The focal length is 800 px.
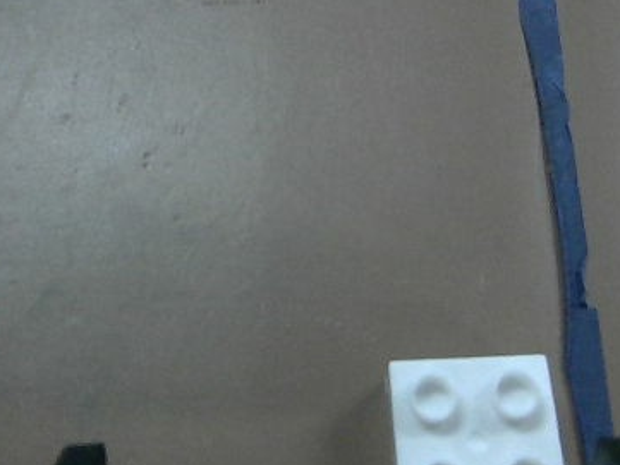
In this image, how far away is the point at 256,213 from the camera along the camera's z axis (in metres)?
0.200

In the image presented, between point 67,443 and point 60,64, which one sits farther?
point 60,64

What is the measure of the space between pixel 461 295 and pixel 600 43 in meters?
0.081

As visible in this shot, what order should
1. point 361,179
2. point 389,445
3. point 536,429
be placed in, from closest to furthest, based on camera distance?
point 536,429
point 389,445
point 361,179

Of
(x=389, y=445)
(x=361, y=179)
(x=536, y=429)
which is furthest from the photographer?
(x=361, y=179)

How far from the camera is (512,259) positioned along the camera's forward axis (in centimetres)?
19.5

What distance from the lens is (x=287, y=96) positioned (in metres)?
0.210

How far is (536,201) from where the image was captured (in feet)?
0.655

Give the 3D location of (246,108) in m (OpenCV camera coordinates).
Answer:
(-0.017, -0.033, 0.210)

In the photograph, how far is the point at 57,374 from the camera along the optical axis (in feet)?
0.616

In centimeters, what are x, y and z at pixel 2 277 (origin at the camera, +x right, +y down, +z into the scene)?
(-7.6, 1.1, 19.6)

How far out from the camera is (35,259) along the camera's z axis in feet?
0.646

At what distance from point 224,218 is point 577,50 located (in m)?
0.105

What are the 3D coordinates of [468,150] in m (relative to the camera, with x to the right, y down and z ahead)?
(0.040, -0.021, 0.204)

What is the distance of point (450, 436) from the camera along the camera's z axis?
160mm

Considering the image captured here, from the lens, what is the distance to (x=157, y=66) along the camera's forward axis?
0.704ft

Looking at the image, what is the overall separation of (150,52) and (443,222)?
0.301 feet

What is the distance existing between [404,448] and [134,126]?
0.107 metres

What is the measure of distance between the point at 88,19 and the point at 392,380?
13.2 cm

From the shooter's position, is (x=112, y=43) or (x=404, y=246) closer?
(x=404, y=246)

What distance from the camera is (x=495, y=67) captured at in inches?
8.35

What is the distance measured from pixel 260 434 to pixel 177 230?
0.175 feet

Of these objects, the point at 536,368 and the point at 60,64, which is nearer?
the point at 536,368
